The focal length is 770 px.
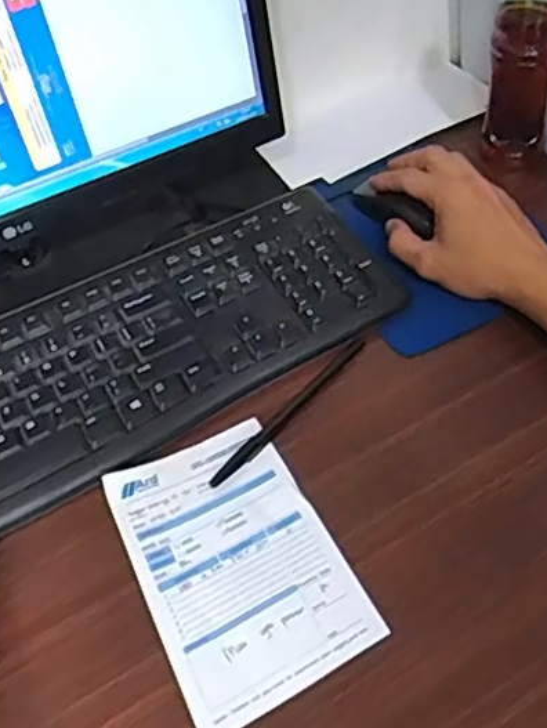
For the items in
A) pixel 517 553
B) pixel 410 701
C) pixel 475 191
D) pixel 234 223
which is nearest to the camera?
pixel 410 701

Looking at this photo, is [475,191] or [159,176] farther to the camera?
[159,176]

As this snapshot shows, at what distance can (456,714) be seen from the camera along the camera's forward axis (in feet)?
1.304

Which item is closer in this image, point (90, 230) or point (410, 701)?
point (410, 701)

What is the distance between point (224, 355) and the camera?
1.760 feet

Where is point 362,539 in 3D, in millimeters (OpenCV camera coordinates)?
(52, 99, 459)

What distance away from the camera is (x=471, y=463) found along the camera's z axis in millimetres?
481

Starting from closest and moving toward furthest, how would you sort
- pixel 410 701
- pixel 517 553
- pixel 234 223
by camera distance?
pixel 410 701 < pixel 517 553 < pixel 234 223

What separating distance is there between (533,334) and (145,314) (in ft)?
0.905

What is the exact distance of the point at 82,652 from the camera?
43.6 centimetres

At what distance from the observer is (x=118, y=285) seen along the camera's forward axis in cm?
57.9

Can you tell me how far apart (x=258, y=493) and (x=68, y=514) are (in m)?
0.113

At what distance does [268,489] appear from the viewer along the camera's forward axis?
19.23 inches

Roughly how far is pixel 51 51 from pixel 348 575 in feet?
1.205

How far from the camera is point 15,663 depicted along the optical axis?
439mm

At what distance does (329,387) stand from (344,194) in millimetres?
204

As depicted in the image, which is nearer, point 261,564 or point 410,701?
point 410,701

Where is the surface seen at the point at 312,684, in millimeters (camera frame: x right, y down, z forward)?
(21, 160, 416)

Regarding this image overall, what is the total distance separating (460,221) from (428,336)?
3.44 inches

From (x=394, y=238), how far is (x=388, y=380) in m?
0.125

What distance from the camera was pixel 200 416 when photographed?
520 millimetres

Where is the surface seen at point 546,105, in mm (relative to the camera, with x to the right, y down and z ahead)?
(241, -227, 643)

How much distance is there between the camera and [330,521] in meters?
0.472
